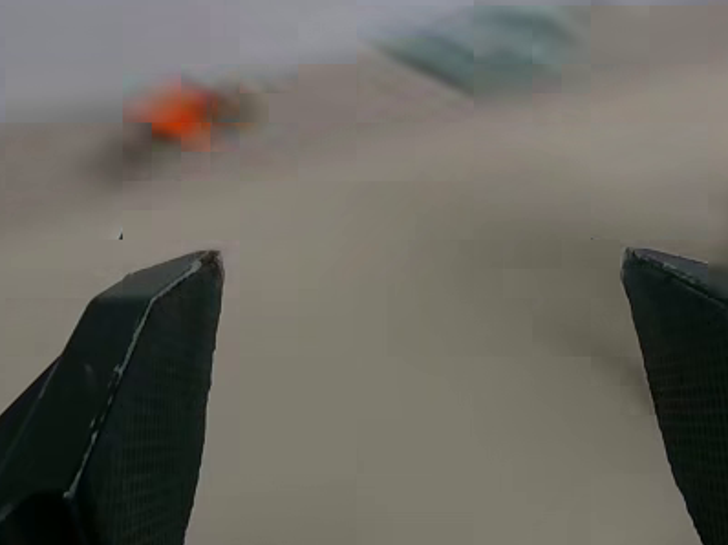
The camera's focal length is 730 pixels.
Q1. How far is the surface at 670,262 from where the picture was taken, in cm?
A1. 9.2 centimeters.

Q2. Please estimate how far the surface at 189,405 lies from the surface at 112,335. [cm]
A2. 1.8 centimeters.

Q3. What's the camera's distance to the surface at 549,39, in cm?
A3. 61.4 centimeters.

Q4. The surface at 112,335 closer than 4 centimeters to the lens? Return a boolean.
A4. False

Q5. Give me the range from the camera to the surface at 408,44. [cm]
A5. 64.9 centimeters.

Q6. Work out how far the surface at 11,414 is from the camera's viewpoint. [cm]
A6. 6.6 centimeters.

